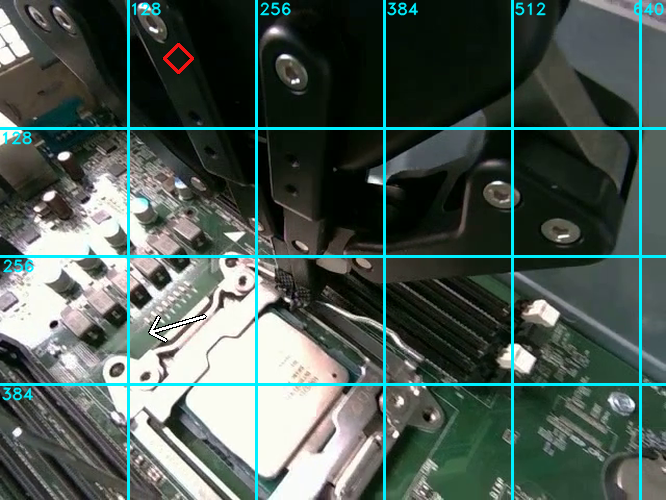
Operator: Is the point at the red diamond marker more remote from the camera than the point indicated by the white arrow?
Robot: no
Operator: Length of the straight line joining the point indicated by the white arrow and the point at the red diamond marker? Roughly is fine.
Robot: 111 millimeters
